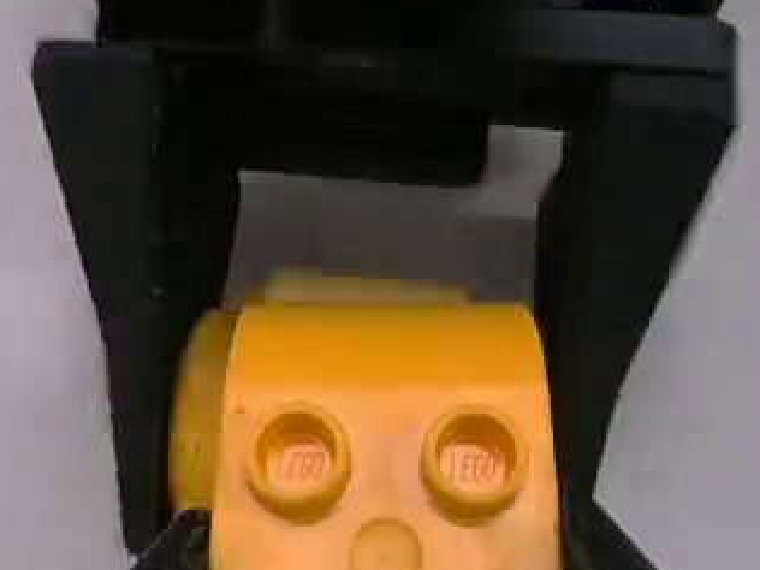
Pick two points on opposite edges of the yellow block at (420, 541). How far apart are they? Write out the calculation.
Physical size ≈ 3.0 cm
Edge pixels: (212, 541), (559, 541)
Size in pixels = 559 - 212 = 347 px
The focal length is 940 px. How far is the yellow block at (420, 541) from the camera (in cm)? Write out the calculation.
Distance from the camera = focal length * physical size / size in pixels = 940 * 3.0 / 347 = 8.1 cm
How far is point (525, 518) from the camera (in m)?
0.083
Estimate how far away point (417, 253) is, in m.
0.203
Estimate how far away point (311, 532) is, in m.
0.083
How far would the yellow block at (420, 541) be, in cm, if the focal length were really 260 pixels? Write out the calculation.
Distance from the camera = focal length * physical size / size in pixels = 260 * 3.0 / 347 = 2.2 cm
